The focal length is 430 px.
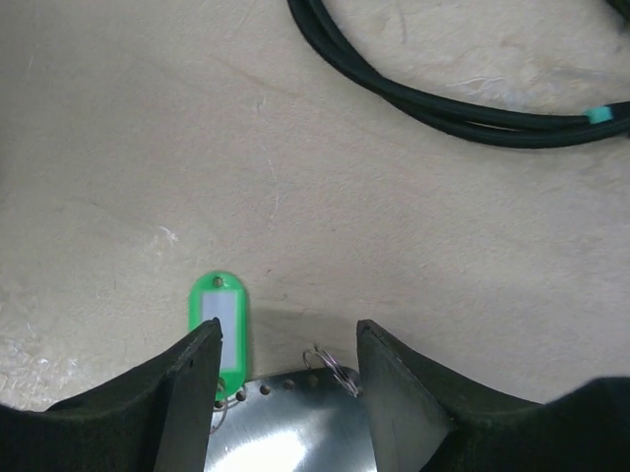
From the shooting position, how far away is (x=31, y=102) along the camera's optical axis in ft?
0.551

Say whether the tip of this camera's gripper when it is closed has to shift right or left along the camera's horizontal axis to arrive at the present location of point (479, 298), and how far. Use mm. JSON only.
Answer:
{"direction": "right", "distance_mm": 70}

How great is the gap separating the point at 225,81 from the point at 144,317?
9.8cm

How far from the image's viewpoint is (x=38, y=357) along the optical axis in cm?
16.9

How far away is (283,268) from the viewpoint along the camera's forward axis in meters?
0.163

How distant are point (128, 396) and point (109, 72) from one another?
14.0cm

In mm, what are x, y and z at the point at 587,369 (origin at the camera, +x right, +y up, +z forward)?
(98, -48, 158)

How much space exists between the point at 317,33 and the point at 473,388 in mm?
127

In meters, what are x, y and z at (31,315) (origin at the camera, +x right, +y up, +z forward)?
(-0.117, -0.033, 0.169)

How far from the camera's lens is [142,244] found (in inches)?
6.54

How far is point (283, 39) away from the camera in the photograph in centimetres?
16.2

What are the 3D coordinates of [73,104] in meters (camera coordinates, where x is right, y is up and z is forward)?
(-0.097, 0.053, 0.167)

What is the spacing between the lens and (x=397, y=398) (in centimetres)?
8.9

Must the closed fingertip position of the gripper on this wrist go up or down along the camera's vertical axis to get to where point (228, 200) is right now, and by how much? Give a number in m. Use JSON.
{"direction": "up", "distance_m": 0.042}

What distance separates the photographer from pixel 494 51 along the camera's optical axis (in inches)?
6.22

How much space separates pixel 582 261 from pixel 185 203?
14.9 centimetres

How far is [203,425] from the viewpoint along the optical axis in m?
0.111

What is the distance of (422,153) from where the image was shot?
160 millimetres

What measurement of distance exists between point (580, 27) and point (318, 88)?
0.312ft

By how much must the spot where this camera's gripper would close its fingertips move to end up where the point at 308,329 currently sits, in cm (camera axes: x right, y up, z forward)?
(0.7, -0.8, 1.5)

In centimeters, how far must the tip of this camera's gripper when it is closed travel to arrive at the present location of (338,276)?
2.6

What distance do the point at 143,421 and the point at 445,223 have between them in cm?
12.5
